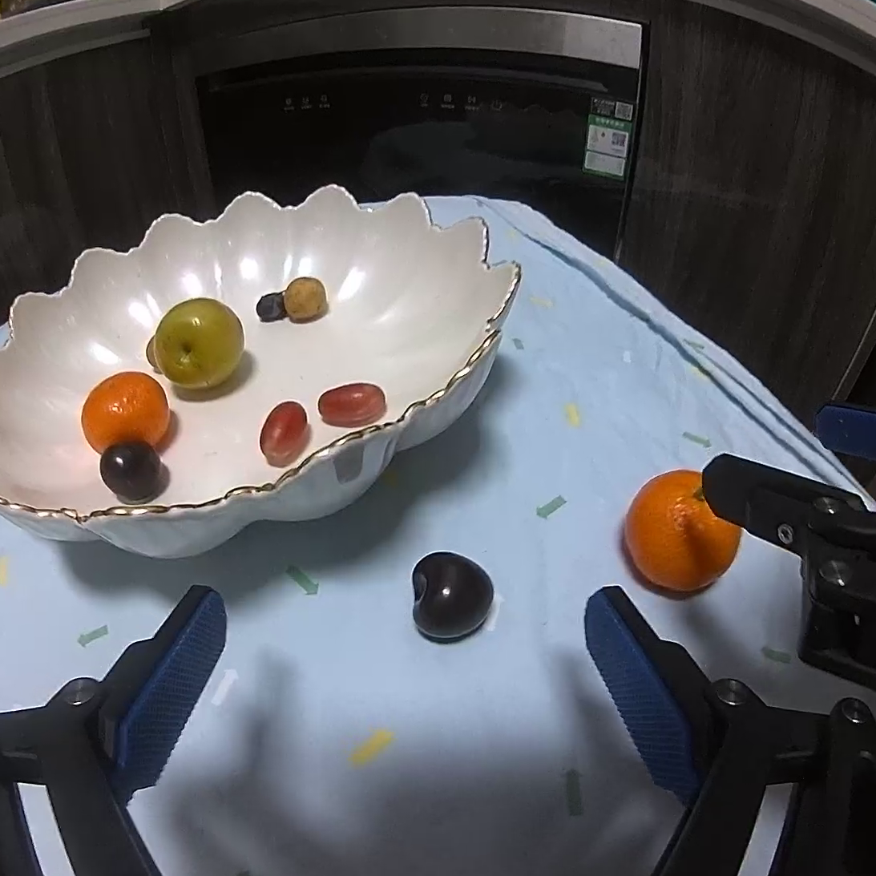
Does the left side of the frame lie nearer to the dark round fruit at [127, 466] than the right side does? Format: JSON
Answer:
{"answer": "yes"}
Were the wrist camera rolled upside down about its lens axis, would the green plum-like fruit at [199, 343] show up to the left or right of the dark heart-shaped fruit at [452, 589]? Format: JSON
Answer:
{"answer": "right"}
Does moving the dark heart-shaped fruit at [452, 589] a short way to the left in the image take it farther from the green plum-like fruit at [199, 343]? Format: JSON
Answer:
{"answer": "no"}
